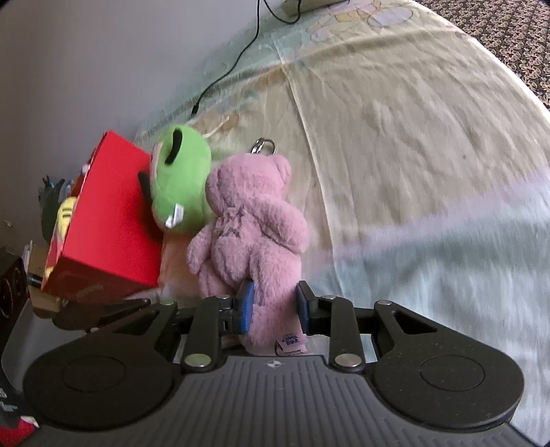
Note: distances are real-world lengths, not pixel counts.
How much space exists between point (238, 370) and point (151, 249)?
0.946 ft

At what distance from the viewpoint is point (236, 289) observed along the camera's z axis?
163mm

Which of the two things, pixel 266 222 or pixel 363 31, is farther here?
pixel 363 31

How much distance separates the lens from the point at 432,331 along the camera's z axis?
6.4 centimetres

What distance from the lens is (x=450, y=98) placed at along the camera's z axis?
0.154 meters

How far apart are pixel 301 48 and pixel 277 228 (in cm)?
30.4

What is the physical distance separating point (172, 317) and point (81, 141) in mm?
992

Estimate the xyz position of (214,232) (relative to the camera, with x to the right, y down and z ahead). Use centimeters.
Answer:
(-4.4, 0.5, 18.2)

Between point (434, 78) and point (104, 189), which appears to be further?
point (104, 189)

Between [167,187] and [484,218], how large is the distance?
272 mm

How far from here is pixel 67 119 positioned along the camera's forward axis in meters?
0.611

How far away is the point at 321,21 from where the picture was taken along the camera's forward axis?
0.312 metres

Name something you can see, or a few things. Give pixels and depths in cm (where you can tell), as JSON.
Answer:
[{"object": "red box", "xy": [103, 219], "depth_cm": 25.1}, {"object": "pink plush bear", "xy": [251, 227], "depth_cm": 15.6}, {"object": "black cable", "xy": [233, 65]}, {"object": "yellow toy", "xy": [66, 217], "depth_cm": 32.7}]

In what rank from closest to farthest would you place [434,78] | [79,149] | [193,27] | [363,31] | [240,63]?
[434,78]
[363,31]
[240,63]
[193,27]
[79,149]

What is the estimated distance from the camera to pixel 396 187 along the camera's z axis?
0.530ft

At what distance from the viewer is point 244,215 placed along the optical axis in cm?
16.0

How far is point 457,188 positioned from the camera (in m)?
0.134

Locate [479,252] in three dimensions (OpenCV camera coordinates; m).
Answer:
(0.116, 0.016, 0.112)
